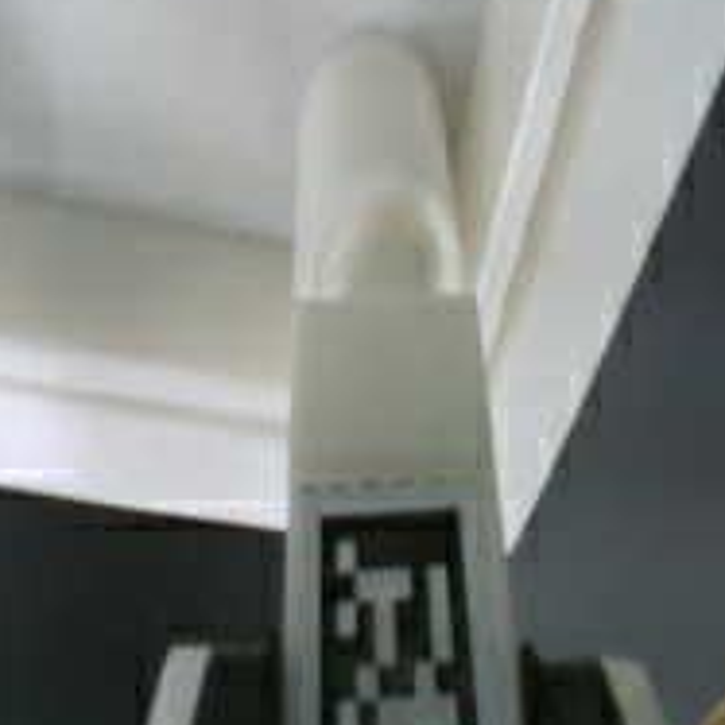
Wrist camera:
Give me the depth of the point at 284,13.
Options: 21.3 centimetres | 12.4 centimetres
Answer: 12.4 centimetres
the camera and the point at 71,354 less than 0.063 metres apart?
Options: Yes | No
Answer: No
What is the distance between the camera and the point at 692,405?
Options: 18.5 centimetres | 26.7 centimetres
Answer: 18.5 centimetres
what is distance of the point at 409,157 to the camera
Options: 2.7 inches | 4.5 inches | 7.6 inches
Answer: 4.5 inches
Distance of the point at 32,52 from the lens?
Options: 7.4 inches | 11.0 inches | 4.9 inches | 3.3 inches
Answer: 4.9 inches
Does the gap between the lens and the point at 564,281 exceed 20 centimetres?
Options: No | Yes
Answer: No
